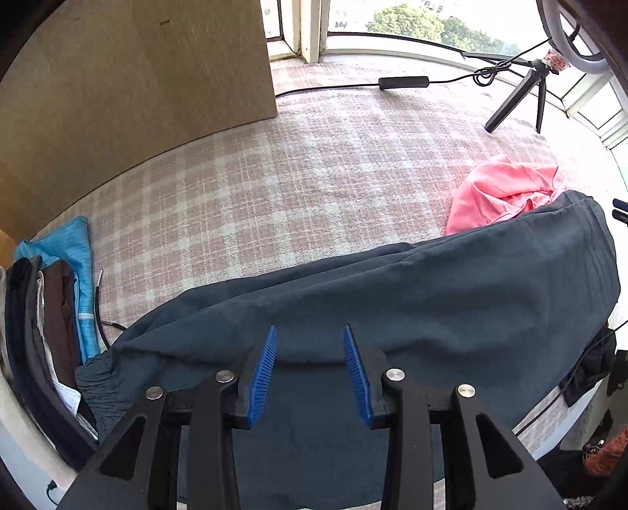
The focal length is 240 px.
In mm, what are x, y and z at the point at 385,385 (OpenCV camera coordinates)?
(25, 41, 72)

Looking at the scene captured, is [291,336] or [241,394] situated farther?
[291,336]

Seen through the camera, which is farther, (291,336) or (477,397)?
(291,336)

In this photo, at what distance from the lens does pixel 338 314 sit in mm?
170

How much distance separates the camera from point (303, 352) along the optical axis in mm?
166

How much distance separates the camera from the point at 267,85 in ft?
0.632

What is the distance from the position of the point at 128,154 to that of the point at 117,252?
0.386 ft

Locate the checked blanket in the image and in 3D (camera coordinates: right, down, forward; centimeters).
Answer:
(275, 188), at (-3.1, -6.5, 19.9)

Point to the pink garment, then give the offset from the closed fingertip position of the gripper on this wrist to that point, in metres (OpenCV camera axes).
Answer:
(502, 188), offset (0.202, -0.115, 0.055)

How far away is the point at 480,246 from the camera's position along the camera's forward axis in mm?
170

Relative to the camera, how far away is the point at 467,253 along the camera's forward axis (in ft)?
0.558

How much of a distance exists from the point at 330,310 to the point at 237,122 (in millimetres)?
205

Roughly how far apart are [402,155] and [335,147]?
6.7 cm

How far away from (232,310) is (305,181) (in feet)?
0.402

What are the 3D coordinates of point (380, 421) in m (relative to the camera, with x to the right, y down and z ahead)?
(0.021, 0.048, 0.061)

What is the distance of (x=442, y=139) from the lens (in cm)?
21.6

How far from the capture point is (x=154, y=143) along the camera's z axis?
203mm

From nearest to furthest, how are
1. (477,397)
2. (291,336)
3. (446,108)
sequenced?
(477,397), (291,336), (446,108)

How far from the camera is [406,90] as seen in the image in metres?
0.229

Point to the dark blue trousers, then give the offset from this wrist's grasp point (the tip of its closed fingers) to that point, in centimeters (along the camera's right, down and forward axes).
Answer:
(393, 298), offset (6.1, -1.0, 4.0)
